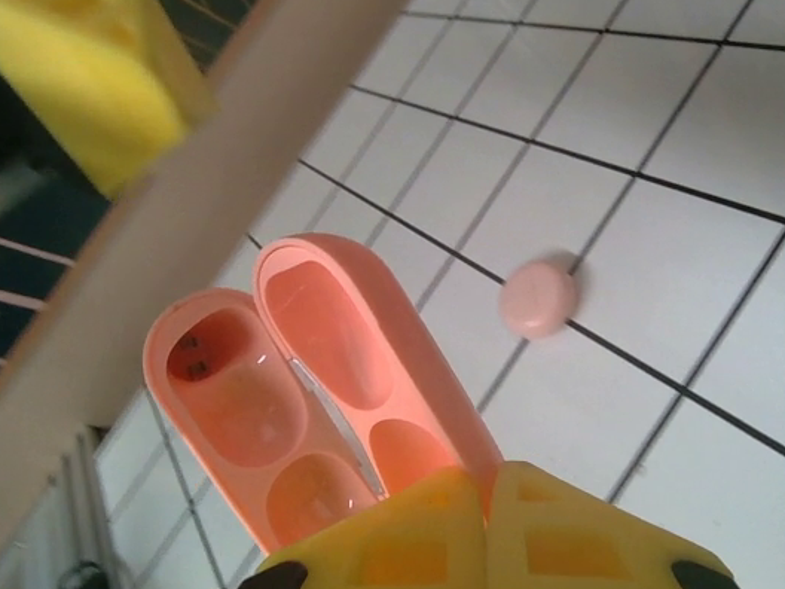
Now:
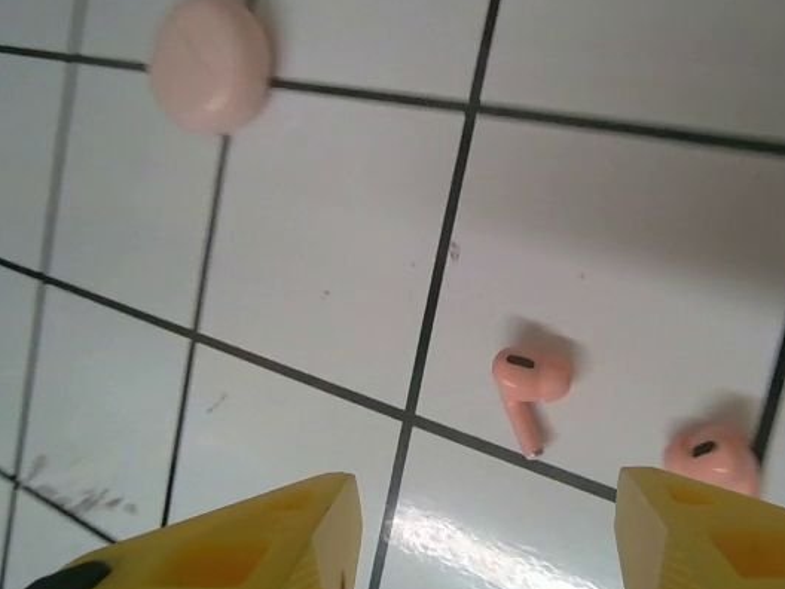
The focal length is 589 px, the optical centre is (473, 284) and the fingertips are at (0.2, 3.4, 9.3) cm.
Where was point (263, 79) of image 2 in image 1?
[563, 318]
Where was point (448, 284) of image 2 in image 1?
[632, 489]
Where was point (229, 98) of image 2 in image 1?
[540, 324]
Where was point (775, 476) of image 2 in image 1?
out of view
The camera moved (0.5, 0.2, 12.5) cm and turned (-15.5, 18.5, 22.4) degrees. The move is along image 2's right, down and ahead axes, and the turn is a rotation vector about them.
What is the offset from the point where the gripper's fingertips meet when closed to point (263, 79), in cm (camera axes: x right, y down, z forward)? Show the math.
Match in image 1: (563, 318)
Lens distortion: small
With the camera's turn undone = (563, 318) rotated by (15.5, -18.5, -22.4) degrees = (349, 159)
Parallax in x = 349 - 263 = 86 px
Pixels from centre = 349 - 473 = -124 px
Depth = (focal length × move right - pixels from centre × move ahead) / parallax = (589 × 0.5 - (-124) × 12.5) / 86 = (294.5 - (-1550)) / 86 = 1844.5 / 86 = 21.4 cm
Right of the camera = (x - centre x) × depth / focal length = (263 - 473) × 21.4 / 589 = -7.6 cm
Down from the camera = (y - centre y) × depth / focal length = (79 - 284) × 21.4 / 589 = -7.4 cm
Offset = (right, down, depth) - fingertips = (-7.6, -7.4, 21.4) - (0.2, 3.4, 9.3) = (-7.8, -10.8, 12.1) cm
Would closing now pinch that exact spot? no
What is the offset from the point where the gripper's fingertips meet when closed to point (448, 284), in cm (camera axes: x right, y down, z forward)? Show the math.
Match in image 1: (632, 489)
Lens distortion: small, but the parallax is too slight for a reliable depth
Depth by eye ≈ 18.4 cm
Right of the camera = (x - centre x) × depth / focal length = (448 - 473) × 18.4 / 589 = -0.8 cm
Down from the camera = (y - centre y) × depth / focal length = (284 - 284) × 18.4 / 589 = 0.0 cm
Offset = (right, down, depth) - fingertips = (-0.8, 0.0, 18.4) - (0.2, 3.4, 9.3) = (-1.0, -3.4, 9.1) cm
Would closing now pinch that exact spot? no
